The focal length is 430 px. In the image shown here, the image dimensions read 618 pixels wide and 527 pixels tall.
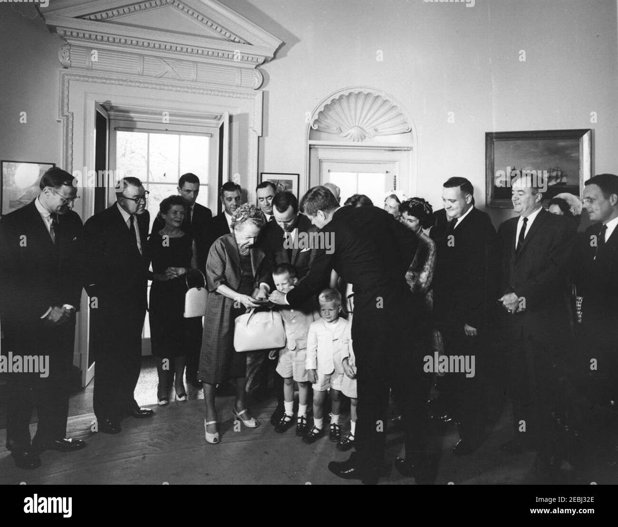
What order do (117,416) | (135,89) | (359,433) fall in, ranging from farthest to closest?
1. (135,89)
2. (117,416)
3. (359,433)

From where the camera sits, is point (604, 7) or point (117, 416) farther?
point (604, 7)

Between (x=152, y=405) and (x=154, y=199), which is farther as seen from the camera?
(x=154, y=199)

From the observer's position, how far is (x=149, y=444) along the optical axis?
9.46 feet

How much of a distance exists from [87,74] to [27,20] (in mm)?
573

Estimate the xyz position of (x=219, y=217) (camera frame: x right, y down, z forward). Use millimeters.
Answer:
(-798, -411, 3840)

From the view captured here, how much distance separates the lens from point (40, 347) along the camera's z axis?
263cm

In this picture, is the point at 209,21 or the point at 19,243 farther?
the point at 209,21

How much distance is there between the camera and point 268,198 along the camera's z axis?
3.59 meters

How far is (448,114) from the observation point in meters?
4.54

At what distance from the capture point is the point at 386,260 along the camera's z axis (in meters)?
2.36

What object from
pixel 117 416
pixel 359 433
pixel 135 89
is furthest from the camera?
pixel 135 89

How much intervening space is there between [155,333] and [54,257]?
3.51ft

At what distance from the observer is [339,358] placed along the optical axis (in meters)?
2.84

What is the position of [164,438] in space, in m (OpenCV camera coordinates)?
(-0.99, 1.21, 2.95)

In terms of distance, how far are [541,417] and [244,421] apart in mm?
1976

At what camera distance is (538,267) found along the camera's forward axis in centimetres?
277

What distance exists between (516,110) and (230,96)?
298cm

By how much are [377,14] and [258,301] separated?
335cm

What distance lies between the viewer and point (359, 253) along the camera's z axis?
235cm

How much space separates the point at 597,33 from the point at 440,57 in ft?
5.04

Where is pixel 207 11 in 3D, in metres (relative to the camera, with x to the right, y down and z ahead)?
(-0.94, -2.36, 4.01)

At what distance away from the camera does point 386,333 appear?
2338 mm
